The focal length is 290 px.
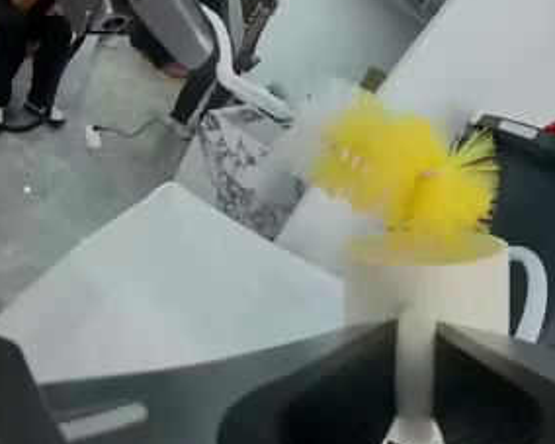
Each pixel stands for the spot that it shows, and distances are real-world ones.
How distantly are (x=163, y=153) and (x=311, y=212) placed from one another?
185.1 centimetres

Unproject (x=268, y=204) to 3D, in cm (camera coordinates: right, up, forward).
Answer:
(-3.5, 6.8, 122.0)

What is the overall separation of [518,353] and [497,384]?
0.012 meters

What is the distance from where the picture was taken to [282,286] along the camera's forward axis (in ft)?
2.153

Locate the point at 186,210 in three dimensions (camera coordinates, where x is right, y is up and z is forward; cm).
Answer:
(-18.6, 2.2, 65.6)

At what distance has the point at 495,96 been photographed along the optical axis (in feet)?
1.922

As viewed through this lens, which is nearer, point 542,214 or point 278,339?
point 542,214

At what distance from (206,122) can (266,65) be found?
3075mm

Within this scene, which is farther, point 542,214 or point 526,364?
point 542,214

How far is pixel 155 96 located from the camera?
10.188 feet

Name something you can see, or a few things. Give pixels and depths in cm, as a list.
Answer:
- cup (426,278): 10.5 cm
- tuft (405,167): 11.4 cm

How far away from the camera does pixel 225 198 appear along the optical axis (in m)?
1.239

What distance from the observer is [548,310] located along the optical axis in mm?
341

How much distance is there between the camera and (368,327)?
0.108 meters

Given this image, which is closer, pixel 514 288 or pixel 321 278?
pixel 514 288

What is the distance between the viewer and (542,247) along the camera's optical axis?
1.196 ft

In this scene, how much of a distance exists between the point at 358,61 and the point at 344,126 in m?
3.992

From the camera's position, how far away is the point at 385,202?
4.82 inches
